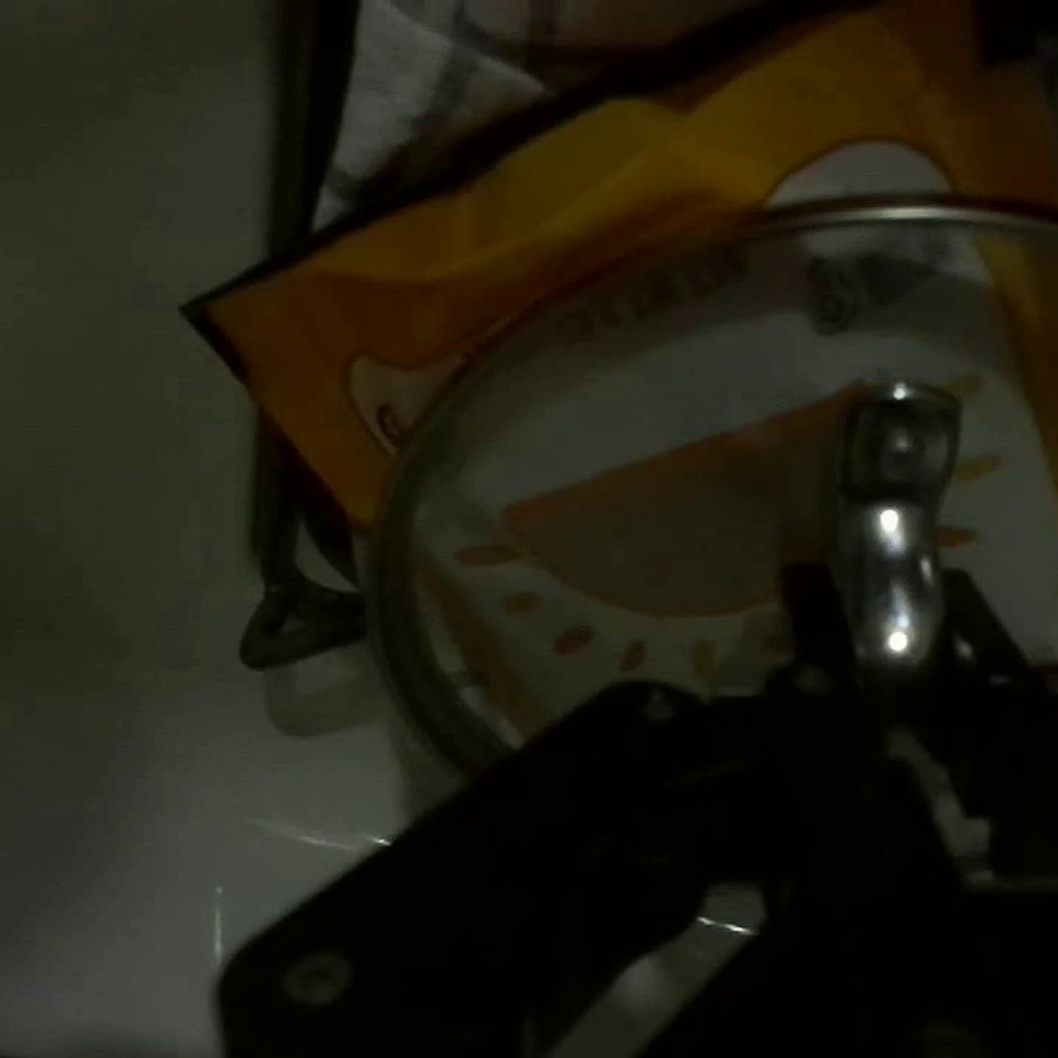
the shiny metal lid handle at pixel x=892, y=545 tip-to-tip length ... 4.7 cm.
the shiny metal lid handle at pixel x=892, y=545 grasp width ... 1.5 cm.
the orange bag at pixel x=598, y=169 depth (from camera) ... 15.1 cm.
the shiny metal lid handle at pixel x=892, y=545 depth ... 16.0 cm.
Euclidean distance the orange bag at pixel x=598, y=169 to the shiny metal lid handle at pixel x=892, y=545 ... 6.9 cm.
